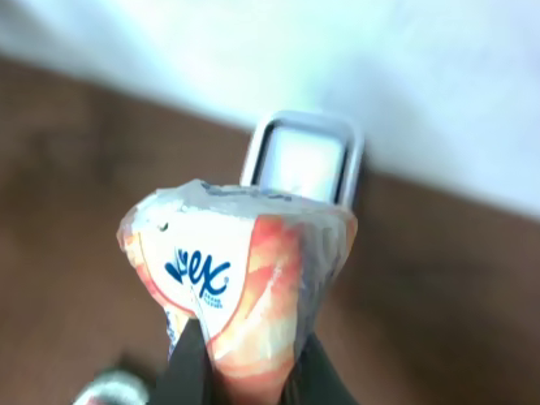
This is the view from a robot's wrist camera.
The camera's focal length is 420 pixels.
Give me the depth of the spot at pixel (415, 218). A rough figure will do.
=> The depth is 42 centimeters.
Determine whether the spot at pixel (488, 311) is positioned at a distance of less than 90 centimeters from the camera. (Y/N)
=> Y.
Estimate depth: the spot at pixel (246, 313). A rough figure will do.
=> About 7 centimeters from the camera.
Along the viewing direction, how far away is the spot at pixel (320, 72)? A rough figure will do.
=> Roughly 38 centimeters.
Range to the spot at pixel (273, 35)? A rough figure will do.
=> It's about 37 centimeters away.
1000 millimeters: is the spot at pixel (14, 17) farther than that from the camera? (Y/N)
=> N.
